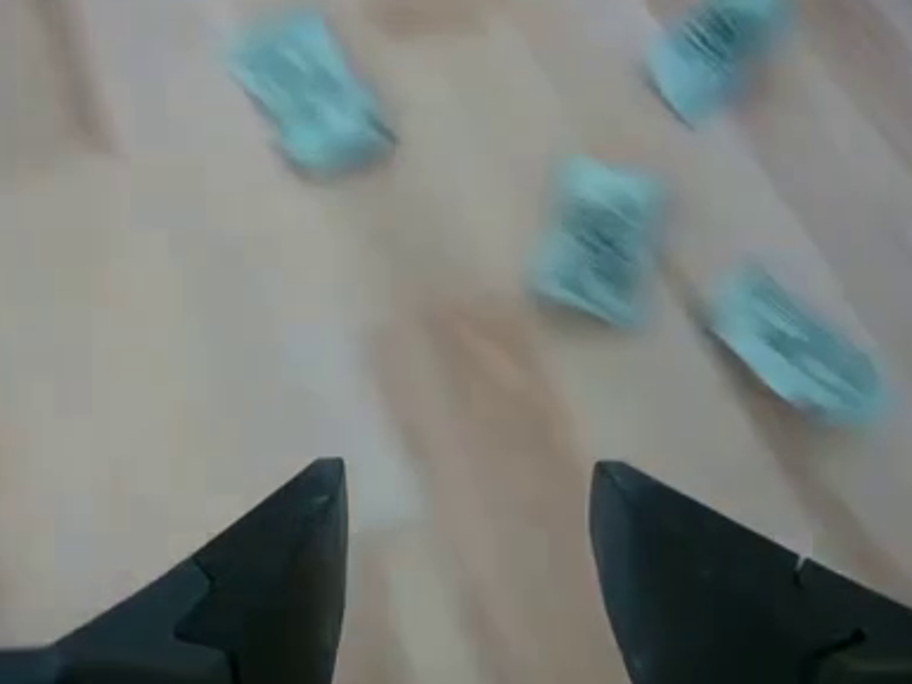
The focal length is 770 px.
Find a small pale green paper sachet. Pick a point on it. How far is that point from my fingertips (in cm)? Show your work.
Where the fingertips would meet: pixel (473, 494), depth ≈ 11.0 cm
Small pale green paper sachet: pixel (292, 72), depth ≈ 22.9 cm
Forward = object depth - fingertip depth = 22.9 - 11.0 = 11.9 cm
Right of the fingertips ≈ -4.3 cm
Down from the fingertips ≈ -10.6 cm
Straight-line distance = √(forward² + right² + down²) = √(11.9² + (-4.3)² + (-10.6)²) = 16.5 cm
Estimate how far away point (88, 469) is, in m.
0.181
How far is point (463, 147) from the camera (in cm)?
22.5
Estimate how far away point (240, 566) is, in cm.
7.2
